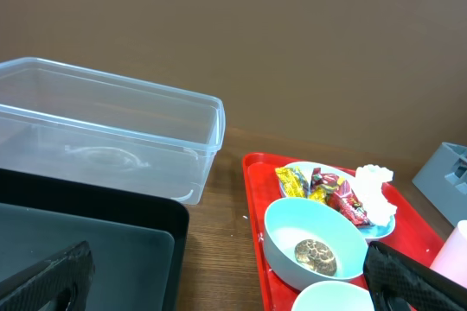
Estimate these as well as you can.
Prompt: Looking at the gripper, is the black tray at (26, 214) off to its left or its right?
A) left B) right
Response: A

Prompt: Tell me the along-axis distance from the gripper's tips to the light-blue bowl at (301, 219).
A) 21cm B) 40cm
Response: A

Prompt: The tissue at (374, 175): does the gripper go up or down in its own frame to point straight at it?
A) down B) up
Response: A

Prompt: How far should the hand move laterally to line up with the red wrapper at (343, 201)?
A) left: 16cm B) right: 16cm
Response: B

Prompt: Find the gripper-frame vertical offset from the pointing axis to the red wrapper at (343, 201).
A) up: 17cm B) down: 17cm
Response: B

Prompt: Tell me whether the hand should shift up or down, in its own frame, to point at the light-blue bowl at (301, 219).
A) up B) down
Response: B

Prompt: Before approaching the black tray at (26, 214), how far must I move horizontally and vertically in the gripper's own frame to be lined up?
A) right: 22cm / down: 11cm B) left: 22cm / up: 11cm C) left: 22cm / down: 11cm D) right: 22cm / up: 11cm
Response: C

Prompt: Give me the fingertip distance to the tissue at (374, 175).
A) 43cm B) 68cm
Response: A

